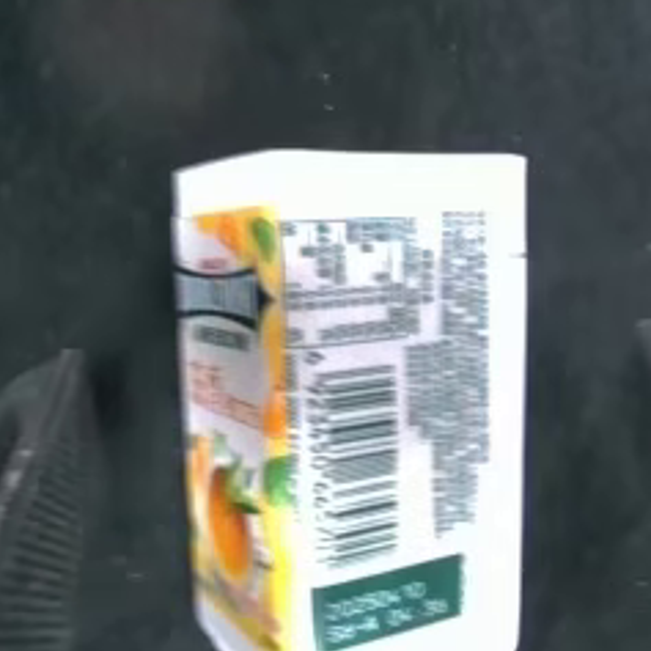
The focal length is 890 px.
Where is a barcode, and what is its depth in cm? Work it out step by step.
Position in the image: (352, 394)
Edge pixels: (354, 369), (354, 564)
Apparent size = 564 - 369 = 195 px
True size ~ 2.6 cm
Distance = focal length * true size / apparent size = 890 * 2.6 / 195 = 11.9 cm
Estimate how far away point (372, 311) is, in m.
0.116
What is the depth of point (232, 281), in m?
0.121
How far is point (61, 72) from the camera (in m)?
0.133
